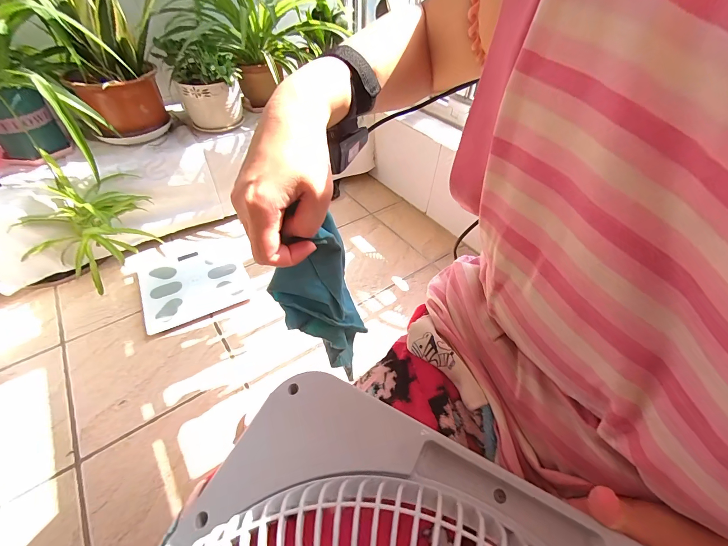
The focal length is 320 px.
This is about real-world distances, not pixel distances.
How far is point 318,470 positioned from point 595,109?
0.950ft

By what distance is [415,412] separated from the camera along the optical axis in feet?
0.961

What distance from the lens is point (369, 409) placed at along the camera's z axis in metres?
0.253

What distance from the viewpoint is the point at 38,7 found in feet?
2.086

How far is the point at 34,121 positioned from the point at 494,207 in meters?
1.067

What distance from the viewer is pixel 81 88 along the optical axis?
0.756 metres

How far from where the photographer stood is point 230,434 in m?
0.625

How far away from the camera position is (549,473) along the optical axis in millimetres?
264

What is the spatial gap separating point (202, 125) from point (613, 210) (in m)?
1.032

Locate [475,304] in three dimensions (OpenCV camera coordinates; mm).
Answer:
(120, 34, 344)

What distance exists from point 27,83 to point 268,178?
827 mm

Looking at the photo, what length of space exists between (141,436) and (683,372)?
31.08 inches

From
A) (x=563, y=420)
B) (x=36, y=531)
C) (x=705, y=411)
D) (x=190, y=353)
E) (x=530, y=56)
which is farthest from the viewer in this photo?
(x=190, y=353)

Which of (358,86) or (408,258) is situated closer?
(358,86)

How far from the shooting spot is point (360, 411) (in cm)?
25.4

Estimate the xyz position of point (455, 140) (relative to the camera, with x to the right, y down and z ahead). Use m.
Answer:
(0.263, -0.383, 0.924)

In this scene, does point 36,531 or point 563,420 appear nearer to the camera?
point 563,420

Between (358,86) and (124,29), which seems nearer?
(358,86)

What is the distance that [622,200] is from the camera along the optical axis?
17.6cm

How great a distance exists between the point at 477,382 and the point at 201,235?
977 mm

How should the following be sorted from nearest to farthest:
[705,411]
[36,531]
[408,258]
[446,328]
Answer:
[705,411], [446,328], [36,531], [408,258]

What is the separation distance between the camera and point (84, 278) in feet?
2.865

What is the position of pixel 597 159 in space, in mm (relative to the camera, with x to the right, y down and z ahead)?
(132, -64, 181)
